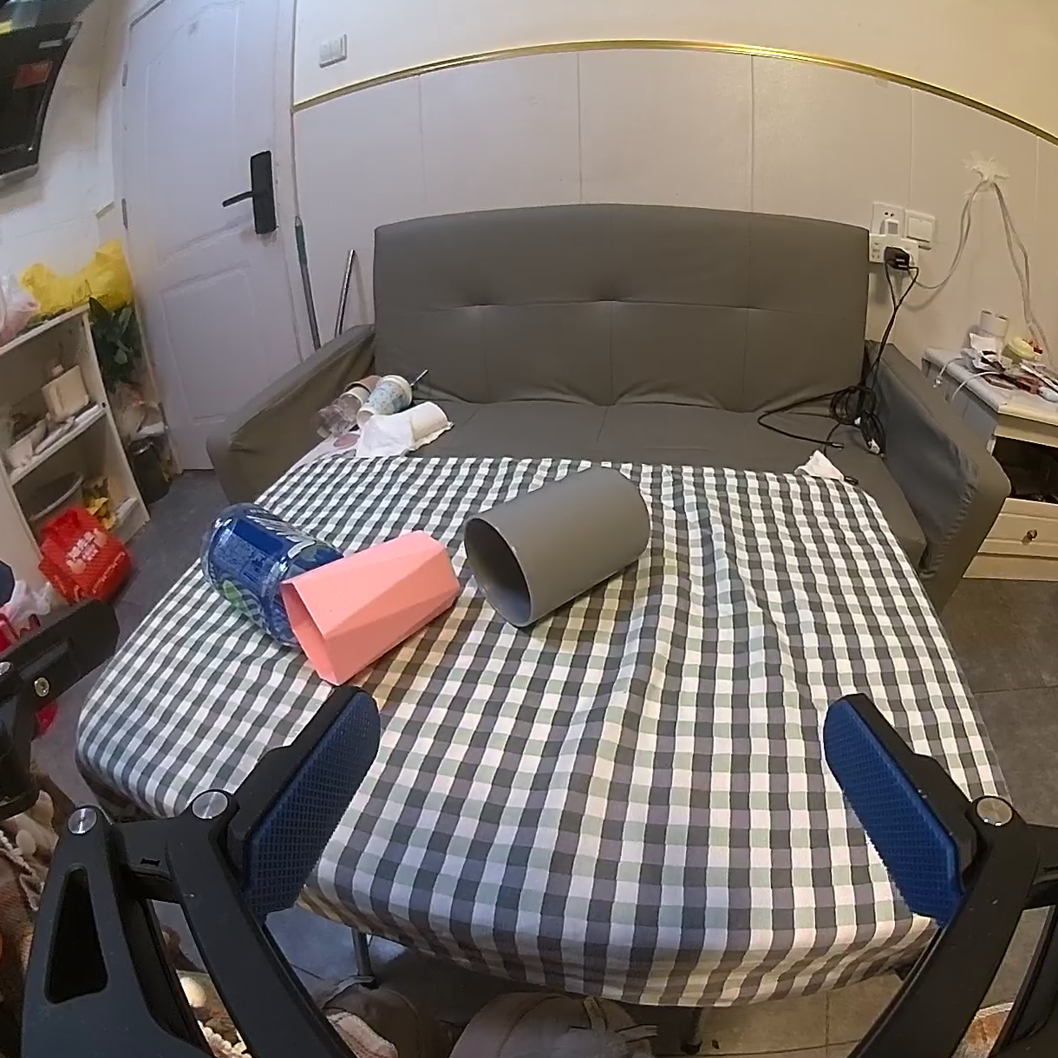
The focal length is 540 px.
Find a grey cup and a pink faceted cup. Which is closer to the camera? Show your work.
Grey cup: at (559, 551), depth ≈ 30.1 cm
Pink faceted cup: at (371, 594), depth ≈ 27.0 cm
Compare the depths: 27.0 < 30.1
Answer: pink faceted cup
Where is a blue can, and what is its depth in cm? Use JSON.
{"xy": [258, 555], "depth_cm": 27.6}
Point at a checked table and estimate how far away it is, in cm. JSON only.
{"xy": [692, 737], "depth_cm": 25.5}
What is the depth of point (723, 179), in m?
1.009
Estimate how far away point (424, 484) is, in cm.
47.0
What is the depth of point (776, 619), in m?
0.324
